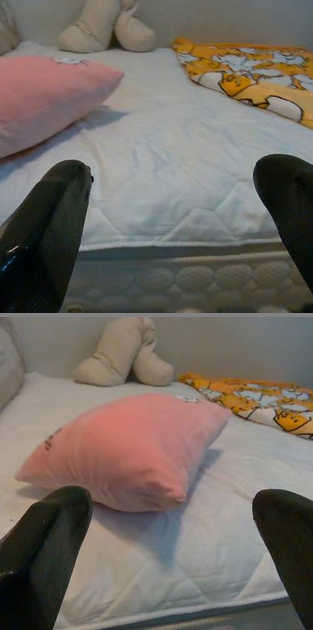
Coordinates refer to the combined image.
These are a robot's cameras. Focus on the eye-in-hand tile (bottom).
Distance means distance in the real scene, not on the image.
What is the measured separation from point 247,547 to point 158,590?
0.490ft

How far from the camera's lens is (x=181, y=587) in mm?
344

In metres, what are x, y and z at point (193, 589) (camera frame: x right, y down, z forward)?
(0.047, 0.150, 0.346)

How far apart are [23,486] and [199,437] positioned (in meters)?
0.303

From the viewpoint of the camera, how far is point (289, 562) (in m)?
0.082

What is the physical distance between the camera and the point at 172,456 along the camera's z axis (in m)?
0.362

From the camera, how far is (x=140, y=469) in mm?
314

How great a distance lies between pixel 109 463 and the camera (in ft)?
1.076

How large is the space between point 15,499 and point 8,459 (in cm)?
14.9

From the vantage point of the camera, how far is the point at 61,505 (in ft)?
0.252

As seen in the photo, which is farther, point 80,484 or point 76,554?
point 80,484

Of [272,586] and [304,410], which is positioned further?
[304,410]

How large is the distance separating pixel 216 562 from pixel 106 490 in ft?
0.590

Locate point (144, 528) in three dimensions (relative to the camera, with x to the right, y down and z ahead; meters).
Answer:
(-0.017, 0.080, 0.391)

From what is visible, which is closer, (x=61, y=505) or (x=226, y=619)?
(x=61, y=505)

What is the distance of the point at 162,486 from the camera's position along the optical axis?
0.302 meters

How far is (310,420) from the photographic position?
2.755 ft

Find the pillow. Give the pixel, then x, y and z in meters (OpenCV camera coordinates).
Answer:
[131, 447], at (-0.031, -0.033, 0.334)
